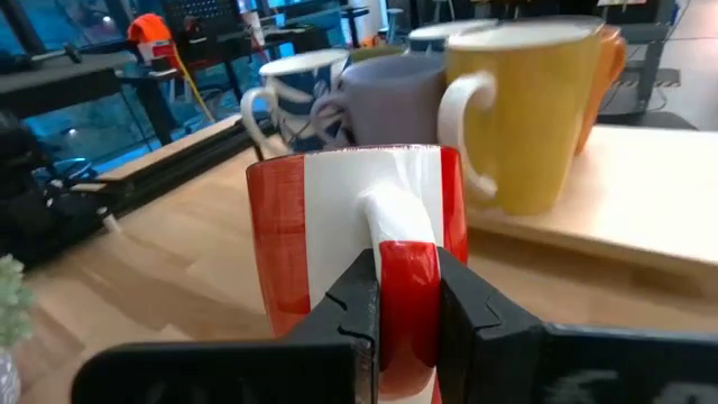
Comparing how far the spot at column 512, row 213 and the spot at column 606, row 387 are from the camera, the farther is the spot at column 512, row 213.
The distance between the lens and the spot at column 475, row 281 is 8.3 centimeters.
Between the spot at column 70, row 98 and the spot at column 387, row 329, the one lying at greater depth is the spot at column 70, row 98.
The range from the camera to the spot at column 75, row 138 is 281.8 centimeters.
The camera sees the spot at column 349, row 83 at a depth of 27.0 centimeters.
